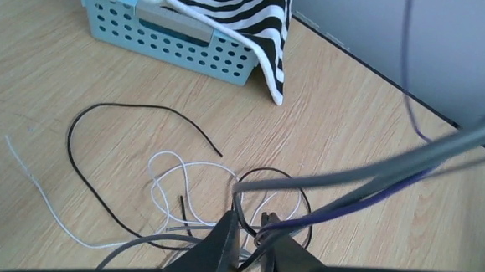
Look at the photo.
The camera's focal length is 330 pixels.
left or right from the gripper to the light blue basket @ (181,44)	left
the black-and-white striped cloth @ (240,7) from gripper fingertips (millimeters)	368
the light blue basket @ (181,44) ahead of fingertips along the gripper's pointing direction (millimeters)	277
